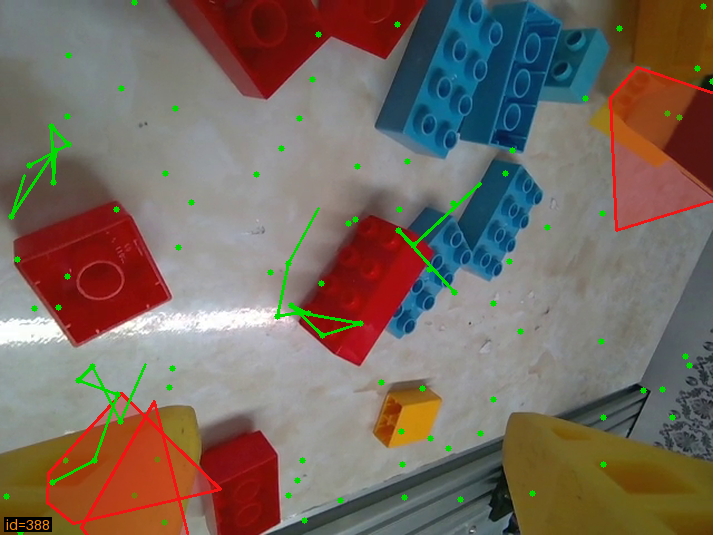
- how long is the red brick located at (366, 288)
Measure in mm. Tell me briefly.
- About 63mm.
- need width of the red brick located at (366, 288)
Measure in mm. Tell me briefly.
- Something like 38mm.
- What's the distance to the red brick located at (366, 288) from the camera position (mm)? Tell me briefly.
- About 195mm.
